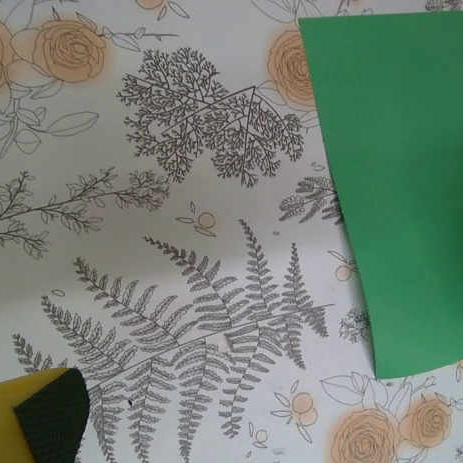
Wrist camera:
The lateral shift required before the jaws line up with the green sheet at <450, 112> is 10.0cm right.
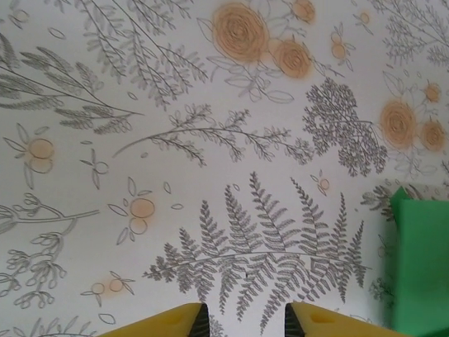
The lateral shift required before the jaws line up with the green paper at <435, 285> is 14.3cm right.
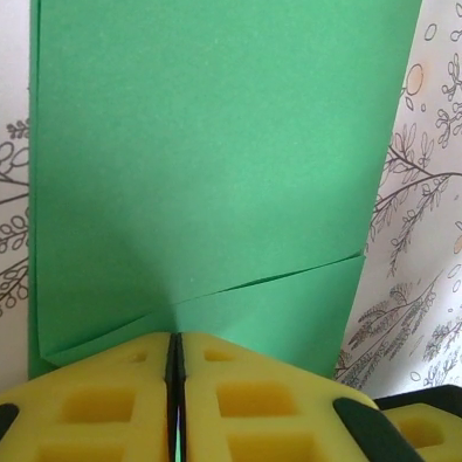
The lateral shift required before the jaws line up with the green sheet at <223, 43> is 0.9cm right.
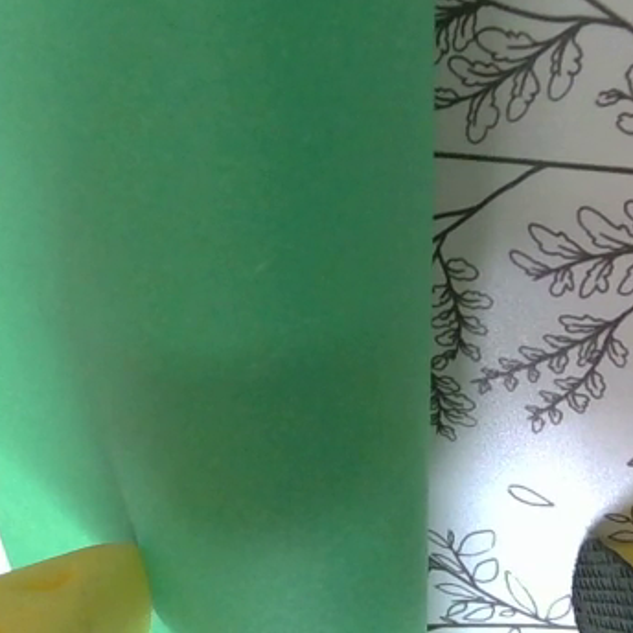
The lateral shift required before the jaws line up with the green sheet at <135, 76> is 2.4cm left.
